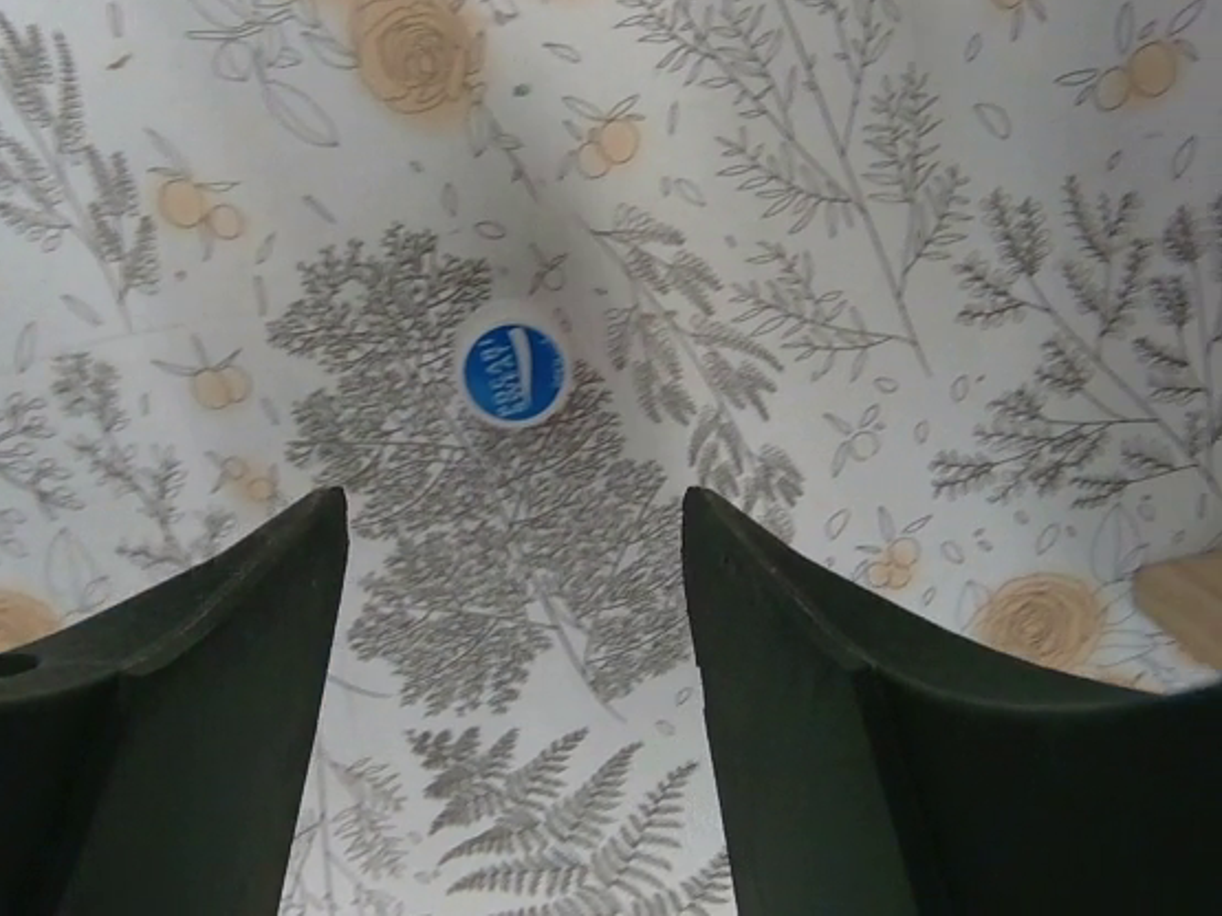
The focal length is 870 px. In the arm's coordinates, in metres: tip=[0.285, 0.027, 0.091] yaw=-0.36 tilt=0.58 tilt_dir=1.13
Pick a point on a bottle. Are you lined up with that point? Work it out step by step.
Bottle: pixel (511, 349)
Where the gripper would land: (501, 396)
Gap right in the image ≈ 0.003 m
Gap up in the image ≈ 0.013 m
Image right, in the arm's axes = (cos(yaw), sin(yaw)) = (cos(-0.36), sin(-0.36)) = (0.936, -0.352)
Image up, in the arm's axes = (-sin(yaw), cos(yaw)) = (0.352, 0.936)
Move = gap right × image right + gap up × image up = 0.003 × (0.936, -0.352) + 0.013 × (0.352, 0.936) = (0.007, 0.011) m
Goal = tip + move = (0.285, 0.027) + (0.007, 0.011) = (0.292, 0.038) m
Length of the move = √(0.007² + 0.011²) = 0.013 m
Lined up (within 0.02 m)? 0.013 < 0.02, so yes
